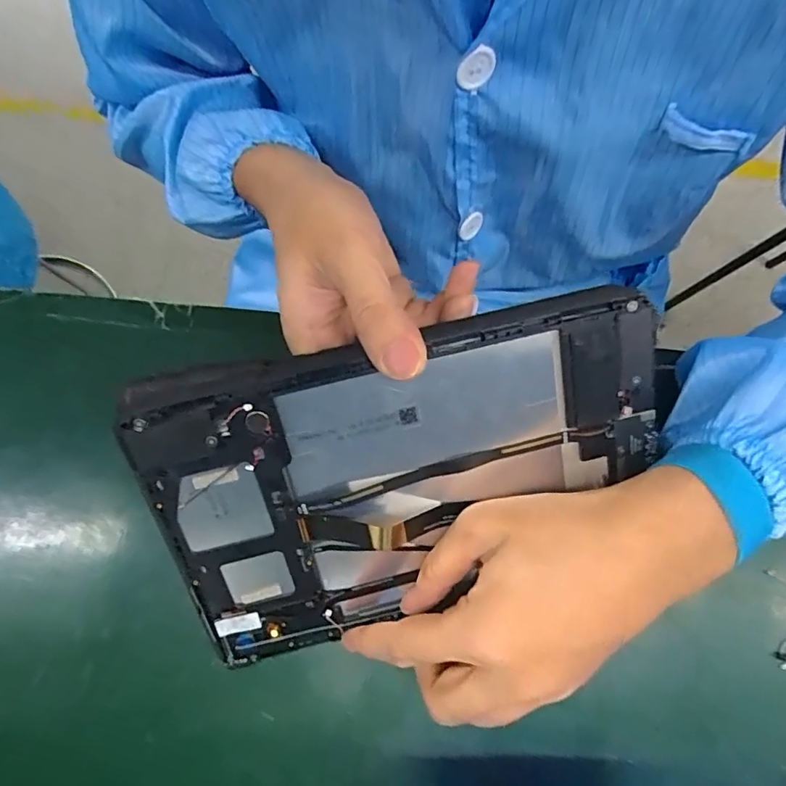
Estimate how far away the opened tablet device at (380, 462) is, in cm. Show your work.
Opposite edges: (116, 435), (659, 327)
Real span ≈ 27.3 cm
Apparent span = √((659 − 116)² + (435 − 327)²) = 554 px
Focal length ≈ 510 px
Depth = focal length × real span ÷ apparent span = 510 × 27.3 ÷ 554 = 25.1 cm
